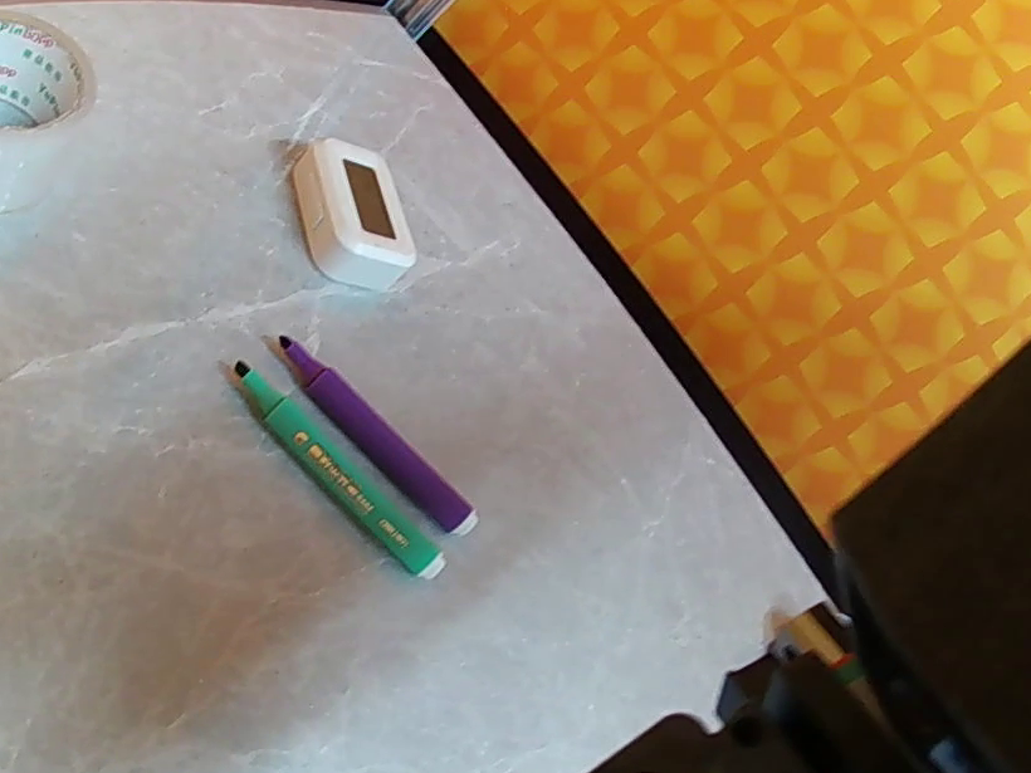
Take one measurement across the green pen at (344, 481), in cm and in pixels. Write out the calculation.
Physical size ≈ 12.3 cm
Endpoints: (234, 367), (434, 575)
Size in the image = √((434 - 234)² + (575 - 367)²) = 289 px
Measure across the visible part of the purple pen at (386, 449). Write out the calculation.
Physical size ≈ 12.0 cm
Endpoints: (279, 342), (468, 530)
Size in the image = √((468 - 279)² + (530 - 342)²) = 267 px
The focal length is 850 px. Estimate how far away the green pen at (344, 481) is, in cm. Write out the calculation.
Depth = focal length × physical size / size in the image = 850 × 12.3 / 289 = 36.2 cm
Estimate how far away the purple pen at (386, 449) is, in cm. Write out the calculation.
Depth = focal length × physical size / size in the image = 850 × 12.0 / 267 = 38.2 cm
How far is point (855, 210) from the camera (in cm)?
62.6
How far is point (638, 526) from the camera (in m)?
0.508
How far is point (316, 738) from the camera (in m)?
0.285
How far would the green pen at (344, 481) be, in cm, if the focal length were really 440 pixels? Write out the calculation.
Depth = focal length × physical size / size in the image = 440 × 12.3 / 289 = 18.7 cm
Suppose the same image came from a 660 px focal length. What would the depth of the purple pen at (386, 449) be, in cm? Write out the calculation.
Depth = focal length × physical size / size in the image = 660 × 12.0 / 267 = 29.7 cm
